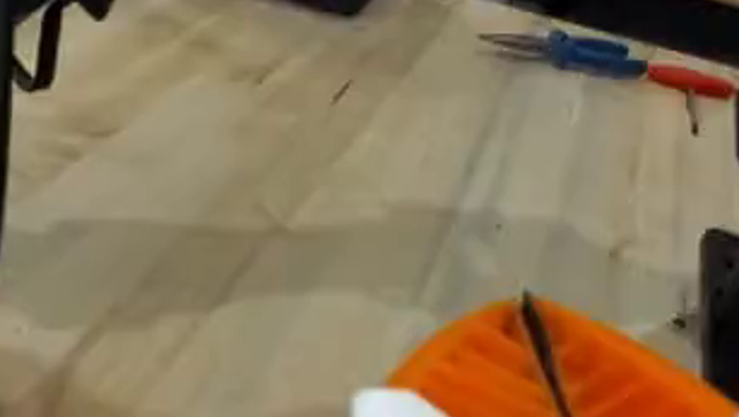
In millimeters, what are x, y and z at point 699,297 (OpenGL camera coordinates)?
(199, -55, -543)

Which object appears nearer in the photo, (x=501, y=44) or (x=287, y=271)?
(x=287, y=271)

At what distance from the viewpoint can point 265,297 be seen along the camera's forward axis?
460mm

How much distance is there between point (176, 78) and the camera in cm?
67.1

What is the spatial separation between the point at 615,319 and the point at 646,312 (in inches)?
0.97

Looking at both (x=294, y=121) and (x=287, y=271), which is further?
(x=294, y=121)

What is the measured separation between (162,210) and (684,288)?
1.056ft

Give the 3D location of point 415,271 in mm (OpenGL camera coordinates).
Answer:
(26, -37, -508)

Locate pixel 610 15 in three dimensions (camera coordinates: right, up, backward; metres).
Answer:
(0.508, 0.405, -1.941)

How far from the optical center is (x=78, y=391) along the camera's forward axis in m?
0.376

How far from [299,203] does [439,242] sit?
9.0cm

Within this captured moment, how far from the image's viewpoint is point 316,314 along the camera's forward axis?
1.493 ft

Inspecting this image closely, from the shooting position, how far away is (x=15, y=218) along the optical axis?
1.561 ft

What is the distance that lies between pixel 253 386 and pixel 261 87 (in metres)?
0.335

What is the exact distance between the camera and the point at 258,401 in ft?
1.287

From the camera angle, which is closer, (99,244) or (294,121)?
(99,244)

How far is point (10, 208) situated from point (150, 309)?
117 millimetres

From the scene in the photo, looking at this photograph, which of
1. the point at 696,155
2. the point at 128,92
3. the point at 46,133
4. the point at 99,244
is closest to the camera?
the point at 99,244

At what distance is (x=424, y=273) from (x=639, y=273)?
0.468 feet

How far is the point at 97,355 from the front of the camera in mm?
397

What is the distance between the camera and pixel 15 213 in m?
0.480

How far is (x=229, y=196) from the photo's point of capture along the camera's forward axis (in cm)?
53.9

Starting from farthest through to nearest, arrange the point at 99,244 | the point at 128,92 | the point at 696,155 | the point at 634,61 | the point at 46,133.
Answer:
the point at 634,61 > the point at 696,155 > the point at 128,92 > the point at 46,133 > the point at 99,244
